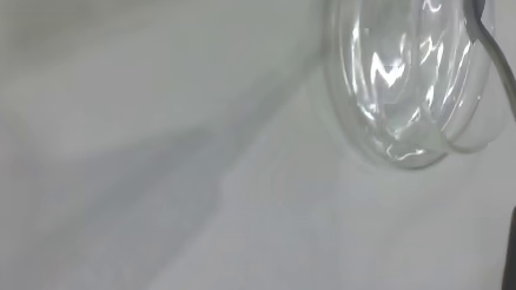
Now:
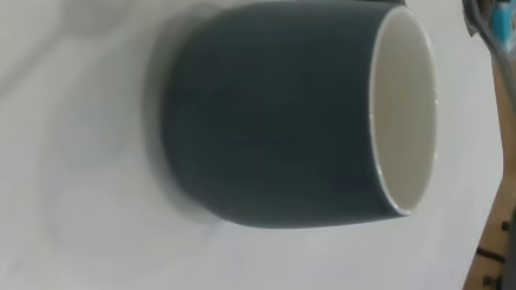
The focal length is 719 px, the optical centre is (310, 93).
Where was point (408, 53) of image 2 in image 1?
out of view
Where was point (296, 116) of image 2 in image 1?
out of view
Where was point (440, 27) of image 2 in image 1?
out of view
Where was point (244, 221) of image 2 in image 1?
out of view
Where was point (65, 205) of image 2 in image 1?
out of view
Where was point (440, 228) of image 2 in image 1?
out of view
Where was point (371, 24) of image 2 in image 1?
out of view
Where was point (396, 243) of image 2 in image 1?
out of view
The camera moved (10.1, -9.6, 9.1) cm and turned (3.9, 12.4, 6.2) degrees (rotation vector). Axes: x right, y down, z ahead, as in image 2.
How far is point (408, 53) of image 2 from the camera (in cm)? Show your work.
Match in image 1: out of view, so can't triangulate
Estimated depth ≈ 29.8 cm
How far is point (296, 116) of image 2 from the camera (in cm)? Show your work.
Match in image 1: out of view, so can't triangulate
Estimated depth ≈ 24.7 cm
